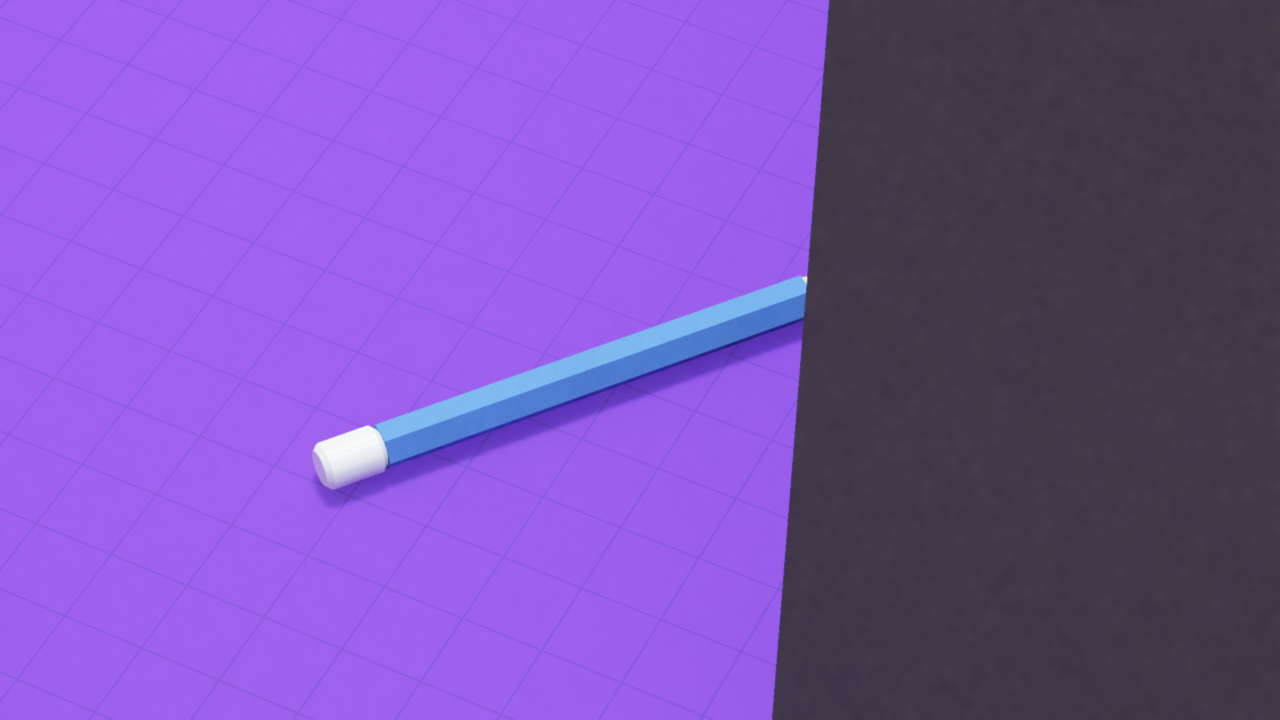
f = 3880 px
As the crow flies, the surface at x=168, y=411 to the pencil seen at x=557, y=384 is 6.8 cm.
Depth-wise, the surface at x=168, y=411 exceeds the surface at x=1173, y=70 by 20.6 cm.
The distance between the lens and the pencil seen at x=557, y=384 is 66.7 cm.
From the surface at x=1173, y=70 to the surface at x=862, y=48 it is 4.1 cm.
